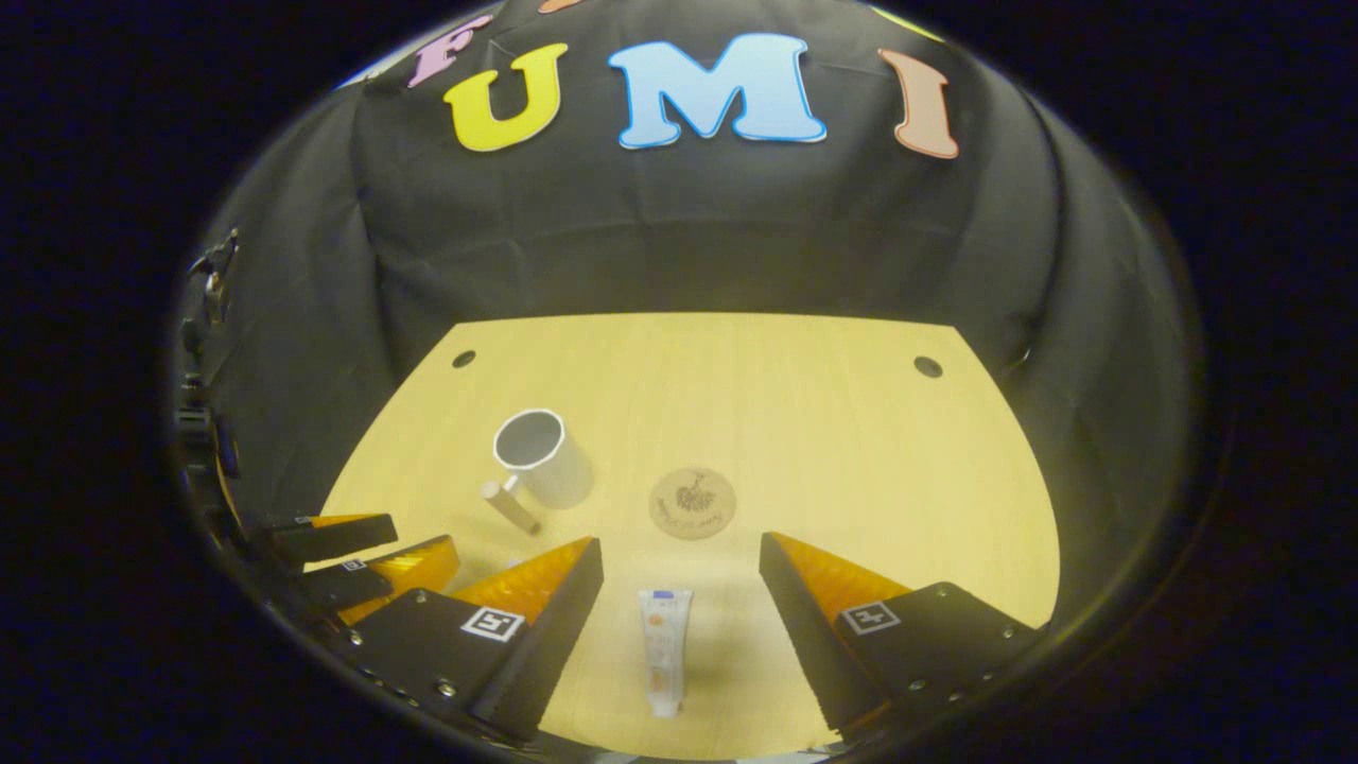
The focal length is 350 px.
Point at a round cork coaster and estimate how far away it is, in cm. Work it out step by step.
Location: (695, 495)
Edge pixels: (649, 504), (734, 504)
Size in the image = 734 - 649 = 85 px
Physical size: about 8.2 cm
Depth = focal length * physical size / size in the image = 350 * 8.2 / 85 = 33.8 cm
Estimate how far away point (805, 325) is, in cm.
53.7
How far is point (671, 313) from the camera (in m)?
0.617
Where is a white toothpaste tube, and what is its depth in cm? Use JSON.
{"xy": [666, 601], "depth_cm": 25.6}
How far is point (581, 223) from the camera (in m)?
0.555
